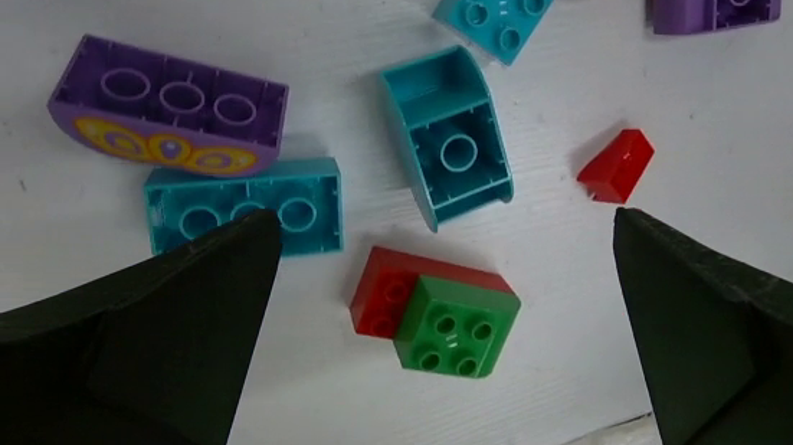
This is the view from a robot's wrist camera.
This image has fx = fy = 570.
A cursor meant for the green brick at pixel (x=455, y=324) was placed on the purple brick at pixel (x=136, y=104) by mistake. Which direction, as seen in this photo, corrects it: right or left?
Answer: right
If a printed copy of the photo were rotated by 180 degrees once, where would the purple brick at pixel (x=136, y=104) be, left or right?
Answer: right
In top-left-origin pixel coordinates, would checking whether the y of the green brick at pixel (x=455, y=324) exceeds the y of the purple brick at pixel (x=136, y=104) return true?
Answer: yes
